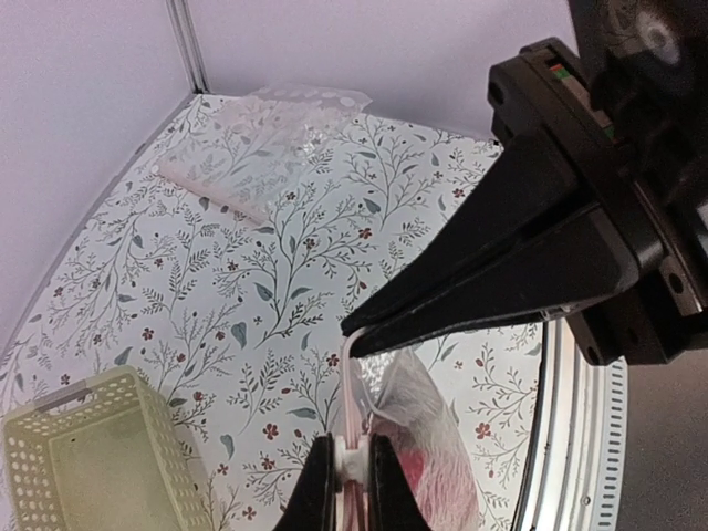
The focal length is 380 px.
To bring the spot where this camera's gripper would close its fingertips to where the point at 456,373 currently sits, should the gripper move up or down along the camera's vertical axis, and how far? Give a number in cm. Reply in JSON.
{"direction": "down", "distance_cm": 7.5}

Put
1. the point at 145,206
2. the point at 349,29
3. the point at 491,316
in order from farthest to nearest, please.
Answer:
the point at 349,29
the point at 145,206
the point at 491,316

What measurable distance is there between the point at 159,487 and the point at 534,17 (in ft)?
2.65

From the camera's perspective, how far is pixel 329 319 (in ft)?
1.44

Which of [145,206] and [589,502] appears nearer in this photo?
[589,502]

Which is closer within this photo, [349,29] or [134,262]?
[134,262]

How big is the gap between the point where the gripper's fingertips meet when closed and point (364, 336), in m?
0.03

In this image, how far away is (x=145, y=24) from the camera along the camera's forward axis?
541 mm

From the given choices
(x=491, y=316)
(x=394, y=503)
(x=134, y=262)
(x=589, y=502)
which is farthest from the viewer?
(x=134, y=262)

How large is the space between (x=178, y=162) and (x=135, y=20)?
0.29 meters

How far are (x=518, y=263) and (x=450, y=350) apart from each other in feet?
1.16

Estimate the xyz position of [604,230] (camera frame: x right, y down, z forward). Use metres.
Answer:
(0.059, -0.007, 0.074)

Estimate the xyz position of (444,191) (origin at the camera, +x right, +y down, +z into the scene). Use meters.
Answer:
(0.140, -0.103, 0.548)

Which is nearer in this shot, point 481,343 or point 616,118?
point 616,118

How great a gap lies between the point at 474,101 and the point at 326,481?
0.68 meters

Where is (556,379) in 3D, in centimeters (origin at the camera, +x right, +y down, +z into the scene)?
(24.7, 14.3, 39.0)

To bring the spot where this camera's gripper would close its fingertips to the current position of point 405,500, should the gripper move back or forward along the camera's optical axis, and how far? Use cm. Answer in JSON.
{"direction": "back", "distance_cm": 3.1}

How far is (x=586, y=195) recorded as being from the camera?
81 mm

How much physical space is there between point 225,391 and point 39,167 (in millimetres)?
444

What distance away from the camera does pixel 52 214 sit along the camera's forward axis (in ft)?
1.56

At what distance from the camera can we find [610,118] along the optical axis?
7.9 cm

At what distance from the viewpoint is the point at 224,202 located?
522mm

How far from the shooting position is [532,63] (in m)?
0.09

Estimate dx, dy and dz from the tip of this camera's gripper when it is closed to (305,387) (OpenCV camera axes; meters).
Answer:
(-0.049, 0.087, 0.301)

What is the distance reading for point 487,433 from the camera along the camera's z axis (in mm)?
362

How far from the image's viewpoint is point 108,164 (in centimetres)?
57.7

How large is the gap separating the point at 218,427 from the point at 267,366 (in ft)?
0.29
